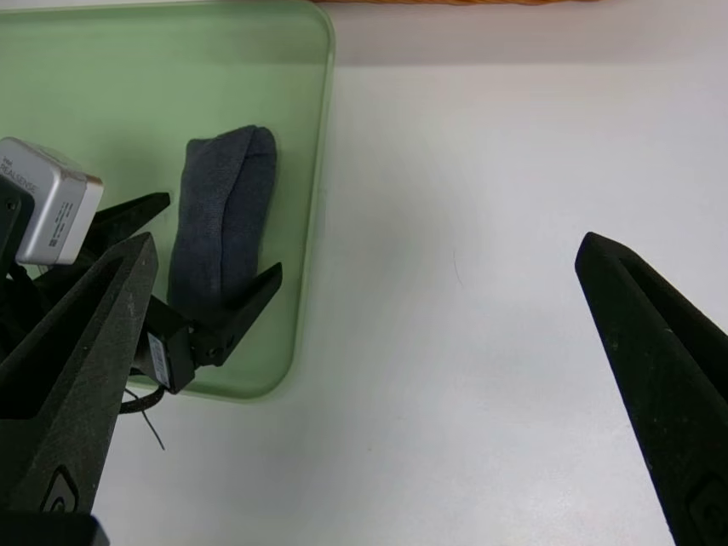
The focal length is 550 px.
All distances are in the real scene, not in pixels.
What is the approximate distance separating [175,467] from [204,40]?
0.971 feet

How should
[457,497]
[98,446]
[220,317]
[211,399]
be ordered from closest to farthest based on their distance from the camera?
[98,446] < [220,317] < [457,497] < [211,399]

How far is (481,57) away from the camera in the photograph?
1.173 ft

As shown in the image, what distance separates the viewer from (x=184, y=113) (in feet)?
1.252

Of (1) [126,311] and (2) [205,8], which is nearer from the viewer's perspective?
(1) [126,311]

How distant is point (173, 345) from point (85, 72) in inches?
10.44

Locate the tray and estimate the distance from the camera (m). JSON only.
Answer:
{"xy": [65, 66], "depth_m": 0.404}

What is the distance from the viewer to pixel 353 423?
0.336m

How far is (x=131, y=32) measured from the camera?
399 millimetres

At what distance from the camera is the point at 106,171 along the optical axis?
1.262 ft

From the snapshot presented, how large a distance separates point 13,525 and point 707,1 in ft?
1.370

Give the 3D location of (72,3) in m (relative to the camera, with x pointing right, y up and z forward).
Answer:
(-0.228, 0.211, 0.412)

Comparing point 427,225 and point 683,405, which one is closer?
point 683,405

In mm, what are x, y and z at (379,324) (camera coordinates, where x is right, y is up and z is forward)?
(9, -32, 342)

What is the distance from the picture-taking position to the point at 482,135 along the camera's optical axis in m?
0.350

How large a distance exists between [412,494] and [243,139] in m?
0.231

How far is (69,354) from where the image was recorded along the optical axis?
0.278ft

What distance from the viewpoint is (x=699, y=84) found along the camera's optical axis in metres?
0.335
